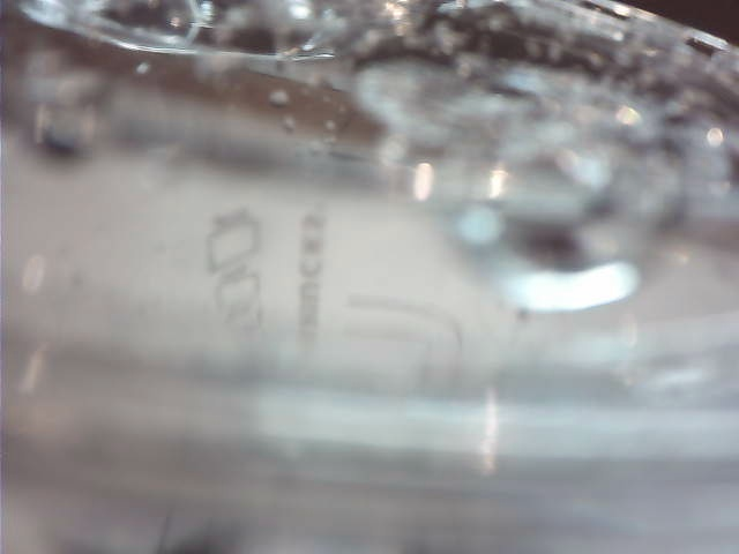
* **depth to the spot at x=39, y=34 (inches):** 15.5
